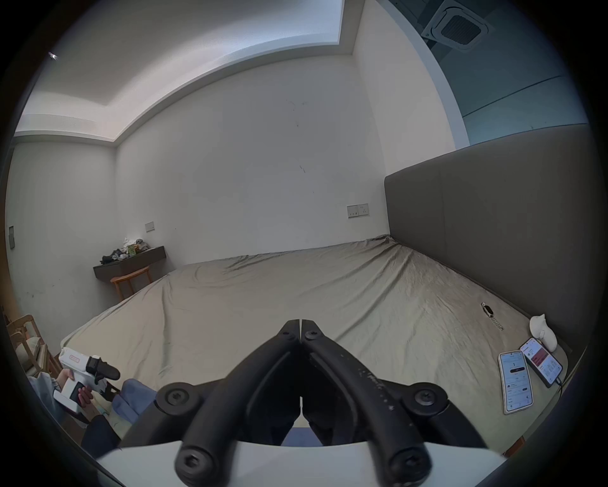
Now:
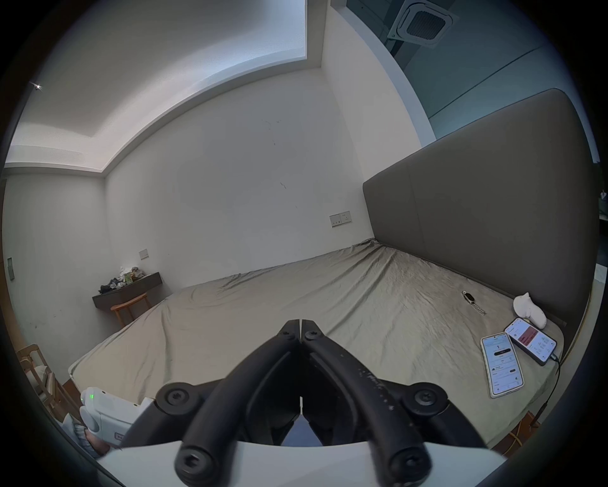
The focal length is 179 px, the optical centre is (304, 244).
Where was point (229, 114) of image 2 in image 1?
[252, 91]
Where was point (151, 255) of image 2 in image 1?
[157, 228]
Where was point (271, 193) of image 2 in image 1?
[289, 176]
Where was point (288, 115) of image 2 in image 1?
[314, 98]
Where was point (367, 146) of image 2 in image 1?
[395, 139]
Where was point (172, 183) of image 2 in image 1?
[185, 156]
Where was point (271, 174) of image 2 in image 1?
[291, 156]
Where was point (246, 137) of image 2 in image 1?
[268, 116]
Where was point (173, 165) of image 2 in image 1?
[188, 138]
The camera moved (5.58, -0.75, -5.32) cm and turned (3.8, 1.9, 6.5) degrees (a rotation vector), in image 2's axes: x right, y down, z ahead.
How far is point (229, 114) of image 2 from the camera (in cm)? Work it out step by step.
Same point in image 1: (252, 91)
Lens distortion: too large to triangulate
Estimated depth ≈ 135.9 cm
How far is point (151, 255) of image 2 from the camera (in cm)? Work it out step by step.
Same point in image 1: (157, 228)
Lens distortion: too large to triangulate
Estimated depth ≈ 155.9 cm
